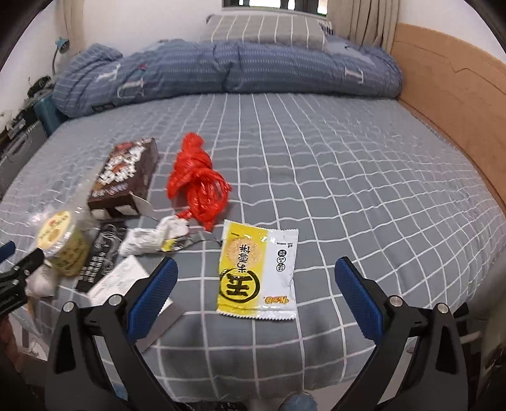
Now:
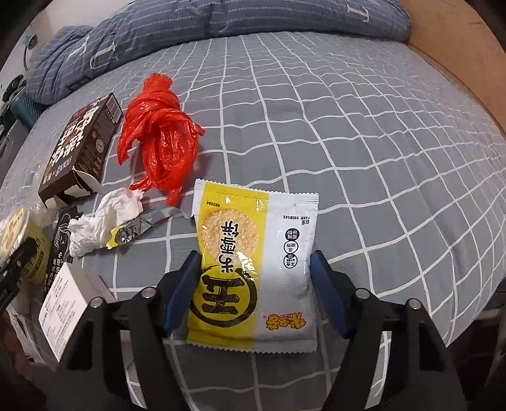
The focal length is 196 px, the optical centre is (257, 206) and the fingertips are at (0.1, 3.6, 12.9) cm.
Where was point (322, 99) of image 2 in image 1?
[309, 167]
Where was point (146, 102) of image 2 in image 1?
[191, 159]
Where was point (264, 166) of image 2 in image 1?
[265, 213]
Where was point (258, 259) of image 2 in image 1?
[261, 266]
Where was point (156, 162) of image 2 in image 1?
[197, 203]
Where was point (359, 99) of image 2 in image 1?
[337, 166]
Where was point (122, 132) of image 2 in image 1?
[171, 175]
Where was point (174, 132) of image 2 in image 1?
[211, 185]
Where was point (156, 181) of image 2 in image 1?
[197, 215]
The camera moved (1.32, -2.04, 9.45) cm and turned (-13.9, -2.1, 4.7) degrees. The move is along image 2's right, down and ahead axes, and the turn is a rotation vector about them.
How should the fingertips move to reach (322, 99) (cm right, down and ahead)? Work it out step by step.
Same point in image 1: (309, 167)
Lens distortion: too large to triangulate
Estimated depth ≈ 21.2 cm
Right of the camera ≈ 8.2 cm
Down from the camera ≈ -13.6 cm
From the fingertips = (right, down, depth) - fingertips = (8.2, -13.6, 21.2) - (0.1, 3.6, 12.9) = (8.1, -17.2, 8.3) cm
Would closing now pinch that exact spot? no
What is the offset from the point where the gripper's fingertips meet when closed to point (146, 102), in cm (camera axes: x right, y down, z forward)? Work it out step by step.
Same point in image 1: (191, 159)
Lens distortion: too large to triangulate
Estimated depth ≈ 13.9 cm
Right of the camera ≈ -10.2 cm
Down from the camera ≈ -9.5 cm
From the fingertips = (right, down, depth) - fingertips = (-10.2, -9.5, 13.9) - (0.1, 3.6, 12.9) = (-10.3, -13.1, 1.0) cm
Would closing now pinch that exact spot? no
